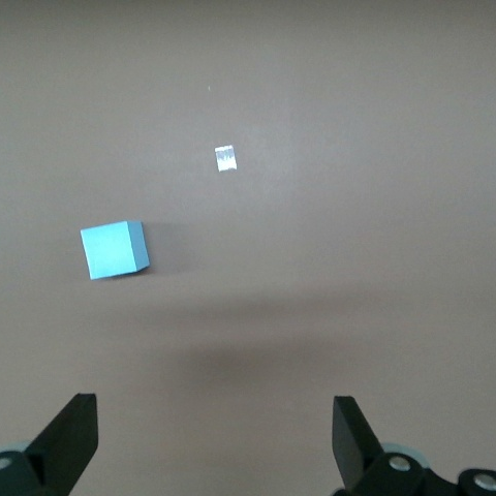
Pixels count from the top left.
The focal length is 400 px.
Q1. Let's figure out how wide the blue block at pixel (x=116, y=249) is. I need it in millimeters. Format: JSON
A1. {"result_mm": 74}

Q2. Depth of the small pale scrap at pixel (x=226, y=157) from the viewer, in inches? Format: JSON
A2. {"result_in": 21.0}

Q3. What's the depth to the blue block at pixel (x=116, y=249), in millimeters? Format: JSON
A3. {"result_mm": 492}

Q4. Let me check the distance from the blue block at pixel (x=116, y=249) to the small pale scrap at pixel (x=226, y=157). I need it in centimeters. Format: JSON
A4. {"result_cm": 18.7}

